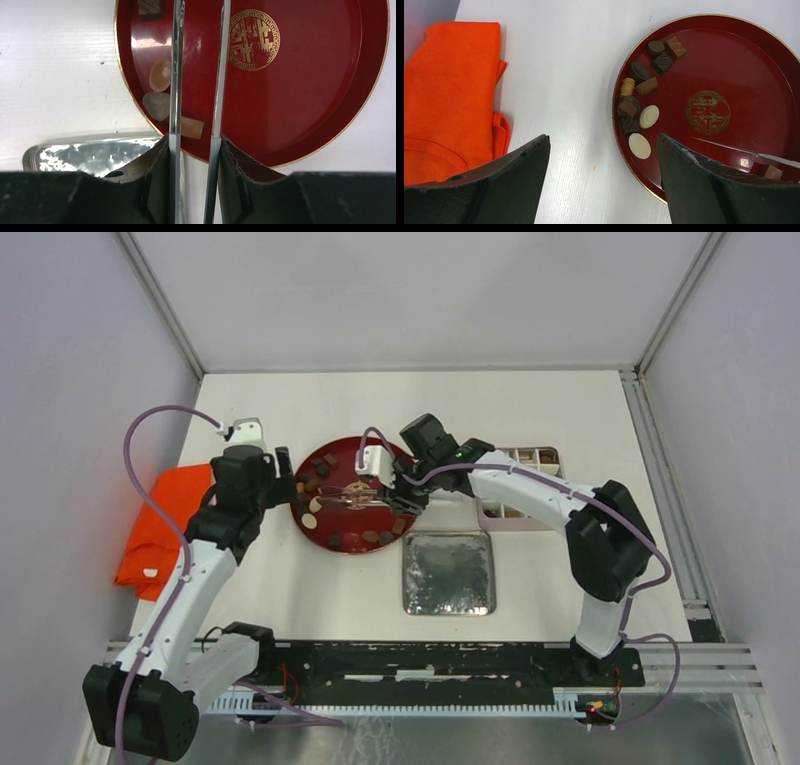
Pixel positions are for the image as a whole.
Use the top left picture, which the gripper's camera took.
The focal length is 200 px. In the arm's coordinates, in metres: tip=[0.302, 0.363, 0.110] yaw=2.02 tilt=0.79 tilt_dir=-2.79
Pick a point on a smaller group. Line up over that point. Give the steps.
Smaller group: at (160, 91)
Where the gripper would land: (188, 120)
Error right in the image ≈ -0.032 m
Error up in the image ≈ 0.033 m
Image right, in the arm's axes = (cos(yaw), sin(yaw)) = (cos(2.02), sin(2.02)) = (-0.434, 0.901)
Image up, in the arm's axes = (-sin(yaw), cos(yaw)) = (-0.901, -0.434)
Move = error right × image right + error up × image up = -0.032 × (-0.434, 0.901) + 0.033 × (-0.901, -0.434) = (-0.016, -0.043) m
Target = tip + move = (0.302, 0.363) + (-0.016, -0.043) = (0.286, 0.320) m
Length of the move = √((-0.016)² + (-0.043)²) = 0.046 m
Lined up to begin with (within 0.02 m)? 0.046 ≥ 0.02, so no
